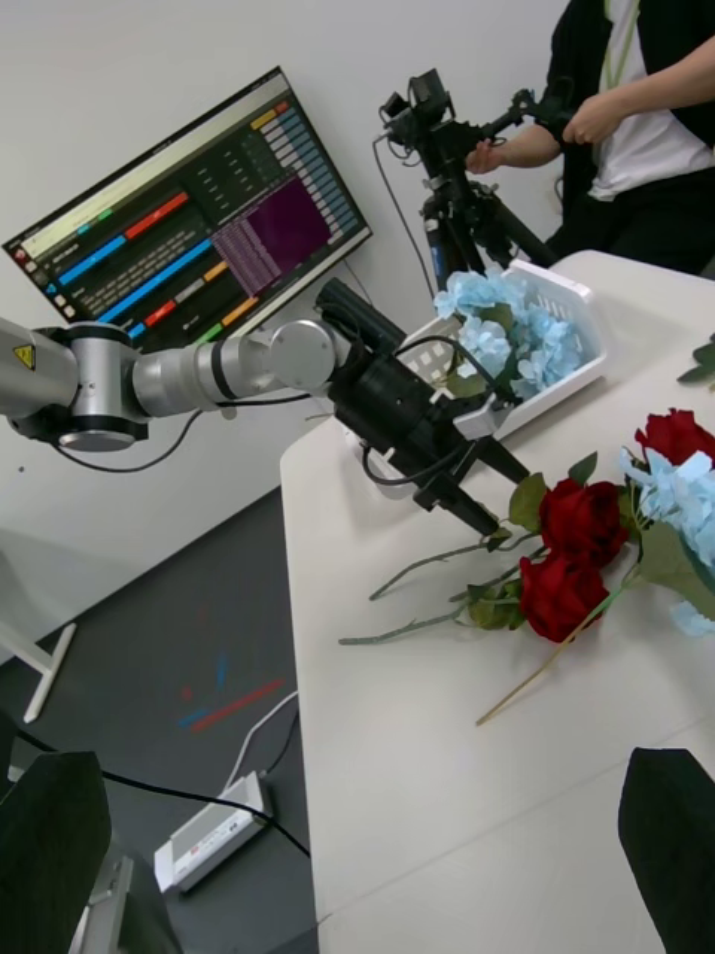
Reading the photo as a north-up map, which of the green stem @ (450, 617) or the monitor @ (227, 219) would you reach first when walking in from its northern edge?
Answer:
the monitor
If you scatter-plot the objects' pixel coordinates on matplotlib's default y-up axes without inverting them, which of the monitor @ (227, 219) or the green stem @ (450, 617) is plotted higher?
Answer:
the green stem
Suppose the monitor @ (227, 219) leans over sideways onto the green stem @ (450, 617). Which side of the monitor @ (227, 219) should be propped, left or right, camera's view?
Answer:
right
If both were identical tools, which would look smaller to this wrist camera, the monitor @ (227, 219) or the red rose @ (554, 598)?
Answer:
the monitor
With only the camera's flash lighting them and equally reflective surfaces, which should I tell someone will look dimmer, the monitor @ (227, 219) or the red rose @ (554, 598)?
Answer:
the monitor
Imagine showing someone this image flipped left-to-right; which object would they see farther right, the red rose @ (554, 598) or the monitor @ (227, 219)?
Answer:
the monitor
